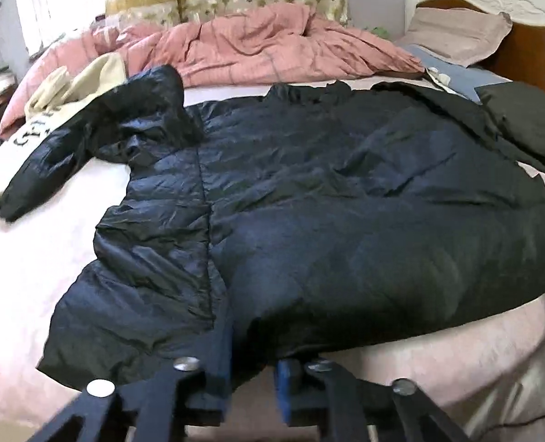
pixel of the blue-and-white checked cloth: not in frame
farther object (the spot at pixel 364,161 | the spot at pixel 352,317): the spot at pixel 364,161
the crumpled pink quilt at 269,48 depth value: 716 mm
